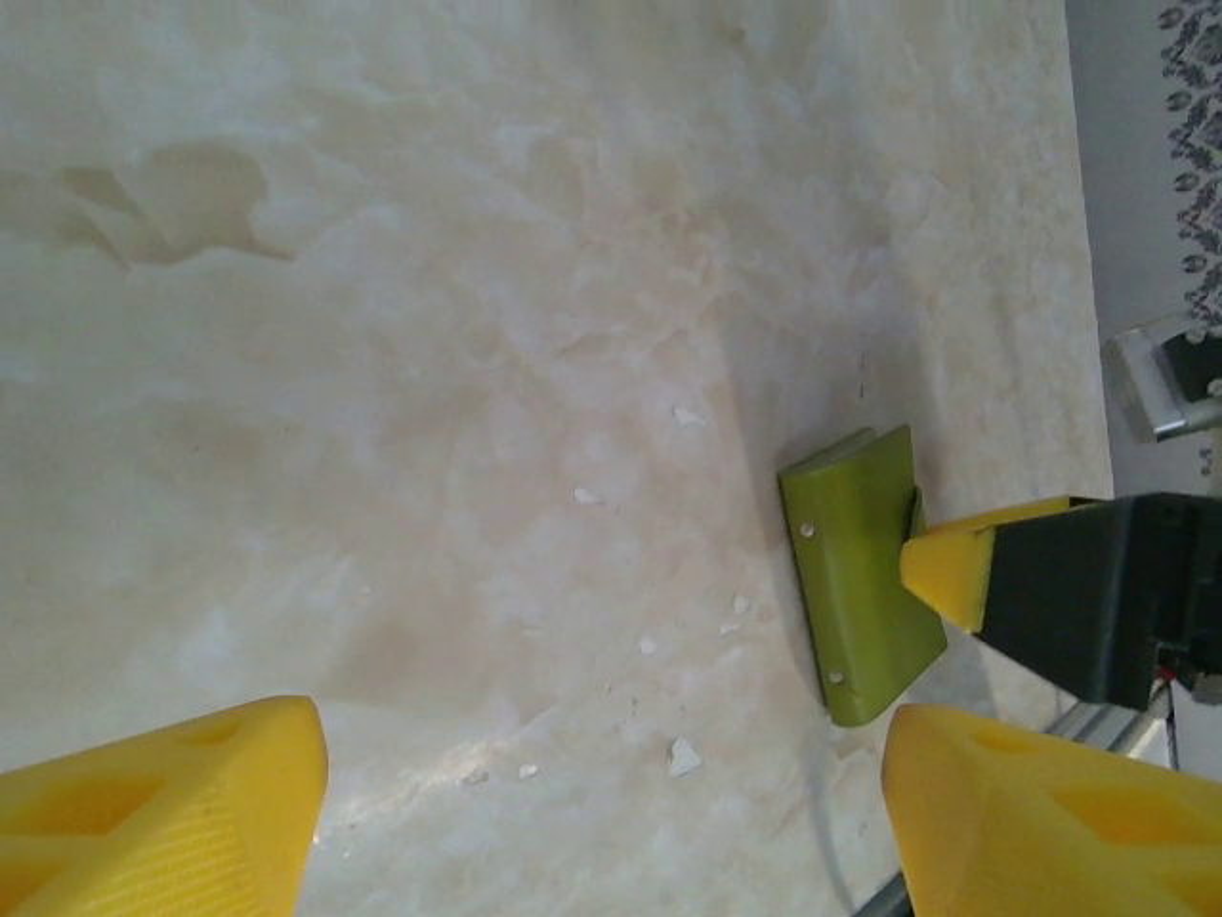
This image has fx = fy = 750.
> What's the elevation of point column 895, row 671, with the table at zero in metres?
0.019m
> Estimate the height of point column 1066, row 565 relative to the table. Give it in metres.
0.099m
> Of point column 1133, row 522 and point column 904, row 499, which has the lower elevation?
point column 904, row 499
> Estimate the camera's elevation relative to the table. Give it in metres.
0.181m
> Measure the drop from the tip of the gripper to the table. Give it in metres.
0.108m
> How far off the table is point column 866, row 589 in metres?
0.019m
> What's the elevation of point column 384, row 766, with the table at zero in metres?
0.000m
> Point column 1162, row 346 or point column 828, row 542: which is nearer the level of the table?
point column 828, row 542
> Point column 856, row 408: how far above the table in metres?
0.000m
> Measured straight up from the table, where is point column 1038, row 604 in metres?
0.091m
